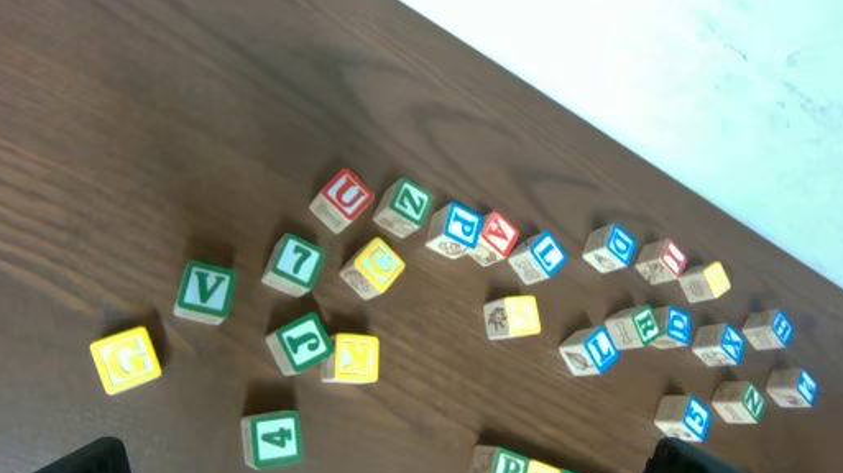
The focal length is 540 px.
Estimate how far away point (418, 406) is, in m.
0.398
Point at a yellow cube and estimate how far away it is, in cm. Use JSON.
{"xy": [122, 352], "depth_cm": 29.7}
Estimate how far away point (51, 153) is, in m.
0.333
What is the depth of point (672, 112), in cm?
50.3
